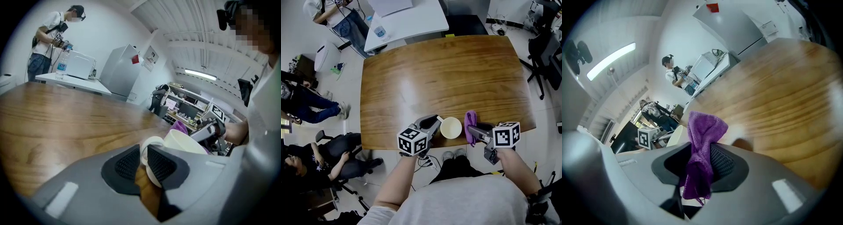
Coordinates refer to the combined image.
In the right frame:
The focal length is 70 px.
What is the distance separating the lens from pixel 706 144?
0.098 meters

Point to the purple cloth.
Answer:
[700,145]

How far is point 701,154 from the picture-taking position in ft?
0.307

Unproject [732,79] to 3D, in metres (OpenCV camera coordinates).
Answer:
(0.158, -0.167, 0.304)

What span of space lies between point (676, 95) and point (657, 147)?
3024mm

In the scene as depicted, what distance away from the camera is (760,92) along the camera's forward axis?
0.443 ft

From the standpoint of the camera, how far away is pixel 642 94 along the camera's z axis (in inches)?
125.48

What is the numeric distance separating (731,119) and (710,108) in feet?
0.516

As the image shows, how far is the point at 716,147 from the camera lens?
82 mm

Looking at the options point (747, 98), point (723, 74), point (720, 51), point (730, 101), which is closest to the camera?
point (747, 98)

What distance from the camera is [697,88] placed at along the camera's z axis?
0.772 m

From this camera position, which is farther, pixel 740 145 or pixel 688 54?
pixel 688 54

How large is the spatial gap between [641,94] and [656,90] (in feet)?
3.612

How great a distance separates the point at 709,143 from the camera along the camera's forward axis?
0.099 m

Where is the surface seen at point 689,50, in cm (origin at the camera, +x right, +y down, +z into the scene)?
(-32.2, -159.2, 134.0)

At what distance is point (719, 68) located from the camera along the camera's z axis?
60.8cm

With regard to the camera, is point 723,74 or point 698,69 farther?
point 698,69

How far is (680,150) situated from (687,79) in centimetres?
80.7
